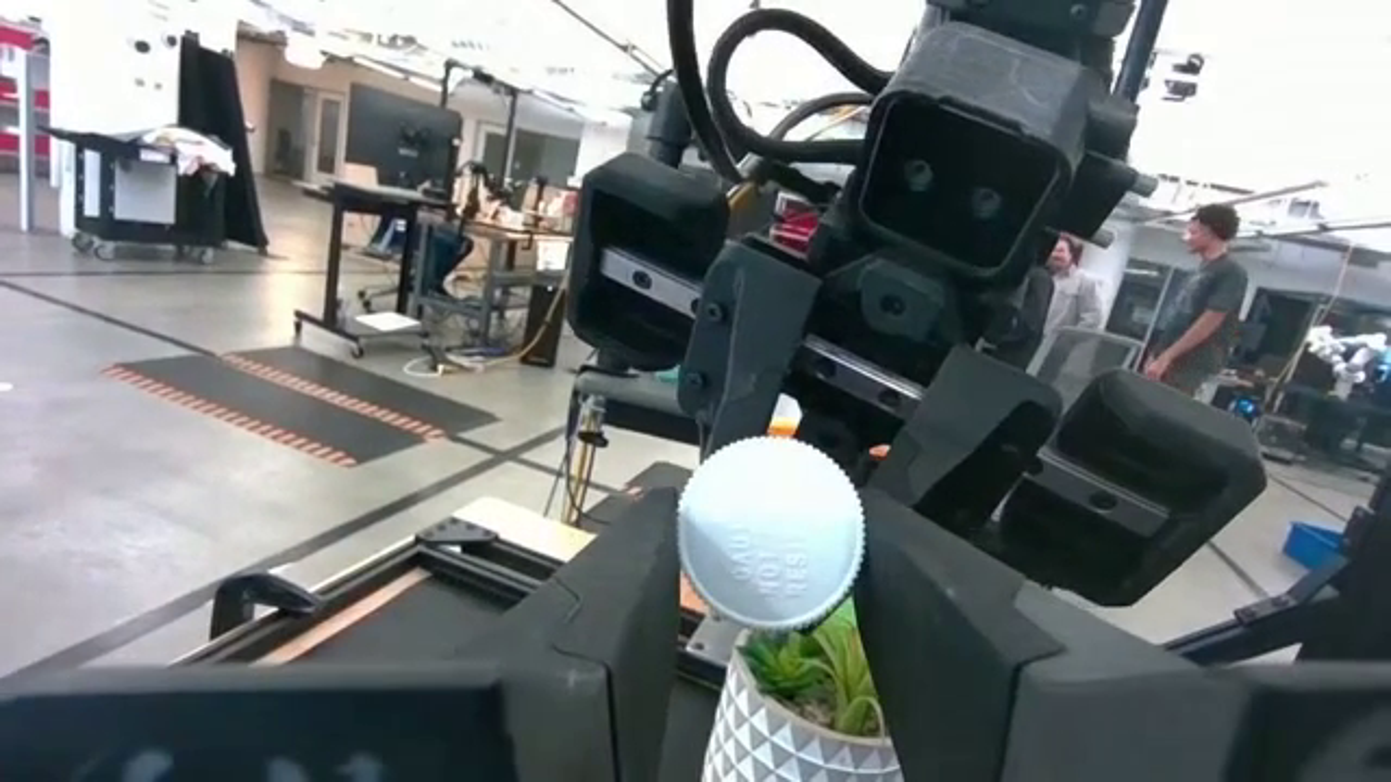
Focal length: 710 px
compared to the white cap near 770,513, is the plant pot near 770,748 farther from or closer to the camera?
farther

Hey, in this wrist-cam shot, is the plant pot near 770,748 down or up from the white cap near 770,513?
down

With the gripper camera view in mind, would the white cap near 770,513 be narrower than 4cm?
yes

